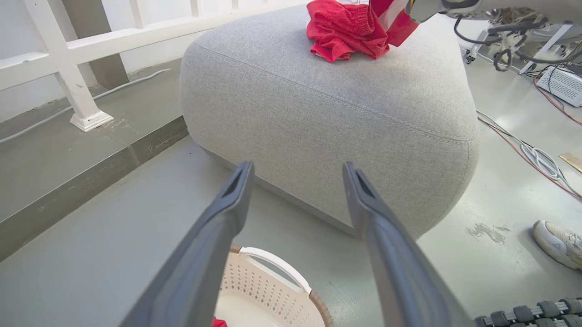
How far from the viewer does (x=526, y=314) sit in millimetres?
283

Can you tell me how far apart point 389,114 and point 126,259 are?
514 millimetres

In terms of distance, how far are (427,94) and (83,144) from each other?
0.69 m

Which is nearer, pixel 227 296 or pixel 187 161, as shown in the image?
pixel 227 296

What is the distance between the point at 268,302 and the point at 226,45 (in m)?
0.43

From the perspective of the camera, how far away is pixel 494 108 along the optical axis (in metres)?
1.17

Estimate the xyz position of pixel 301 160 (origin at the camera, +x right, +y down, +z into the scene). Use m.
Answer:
(0.019, 0.006, 0.361)

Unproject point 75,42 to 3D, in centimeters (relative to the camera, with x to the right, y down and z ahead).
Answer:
(-46.3, -24.9, 45.6)

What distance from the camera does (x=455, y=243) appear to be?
53.9 cm

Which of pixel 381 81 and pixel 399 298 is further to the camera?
pixel 381 81

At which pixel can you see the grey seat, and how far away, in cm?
[341, 104], 31.0 cm

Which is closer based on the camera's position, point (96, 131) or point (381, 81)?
point (381, 81)

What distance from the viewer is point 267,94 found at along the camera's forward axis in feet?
1.12

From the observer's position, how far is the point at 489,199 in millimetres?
670

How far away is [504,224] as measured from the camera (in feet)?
1.99

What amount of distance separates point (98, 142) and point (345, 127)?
1.809 ft

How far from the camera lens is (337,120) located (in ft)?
1.02

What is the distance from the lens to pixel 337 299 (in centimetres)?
41.4

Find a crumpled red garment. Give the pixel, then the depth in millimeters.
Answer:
(354, 27), 307 millimeters
